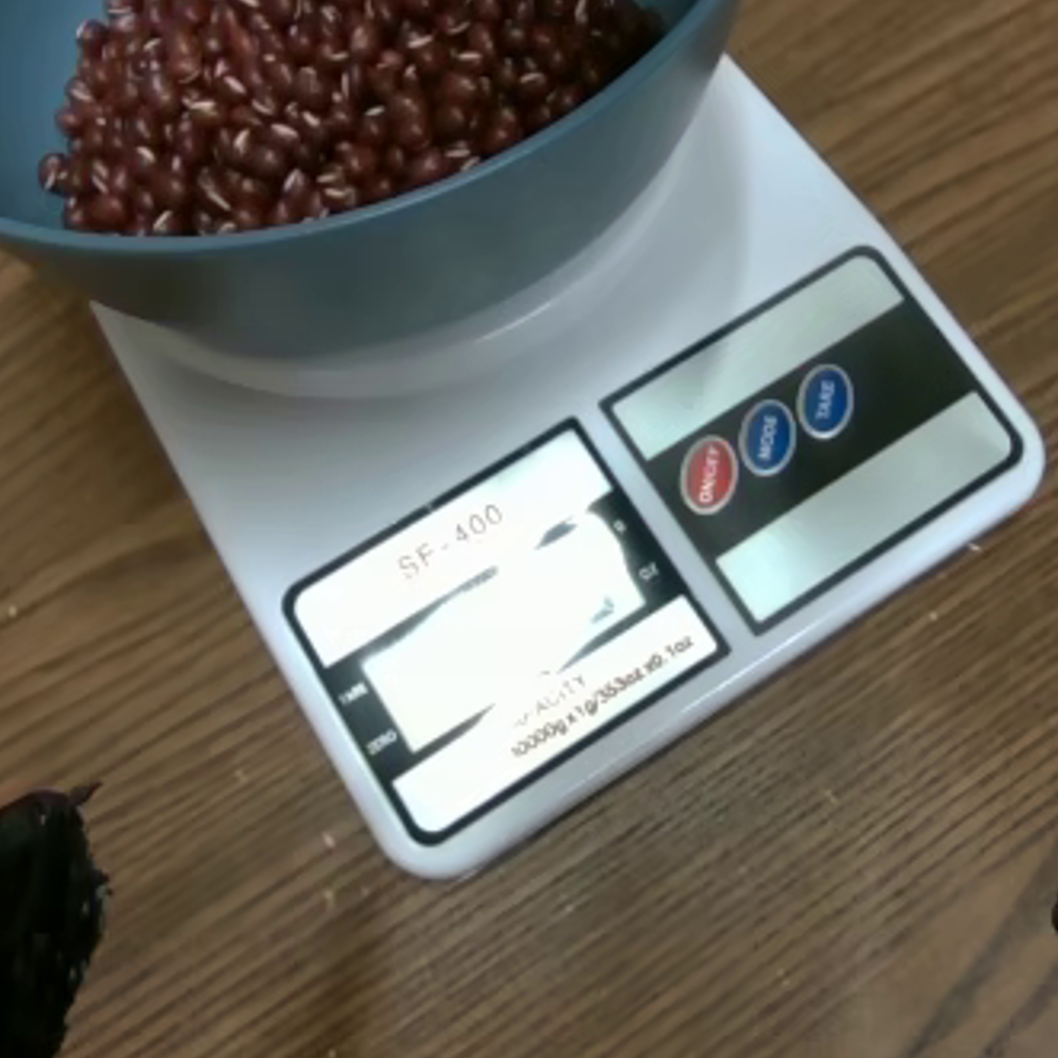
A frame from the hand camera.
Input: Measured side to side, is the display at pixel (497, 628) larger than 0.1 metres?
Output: no
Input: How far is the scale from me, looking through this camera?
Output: 0.204 metres
